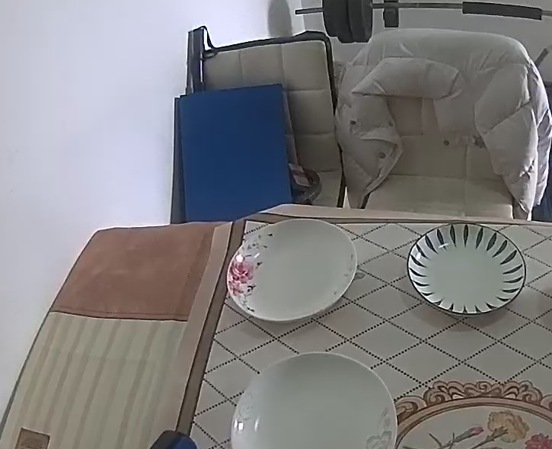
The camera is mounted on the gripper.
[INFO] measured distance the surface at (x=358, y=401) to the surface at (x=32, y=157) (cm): 71
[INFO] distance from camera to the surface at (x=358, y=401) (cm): 56
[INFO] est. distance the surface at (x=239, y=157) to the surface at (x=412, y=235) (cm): 64
